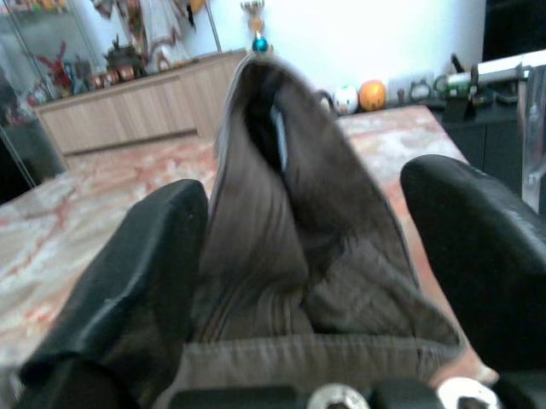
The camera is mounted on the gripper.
* **farther of point (351, 294) and point (128, 66):** Point (128, 66)
* **proximity winner point (20, 353) vs point (219, 183):** Point (219, 183)
* **range to point (427, 215):** 8.9 centimeters
* **depth reading for point (375, 238):** 15.8 centimeters
* **viewer distance to point (441, 141):** 50.5 centimeters
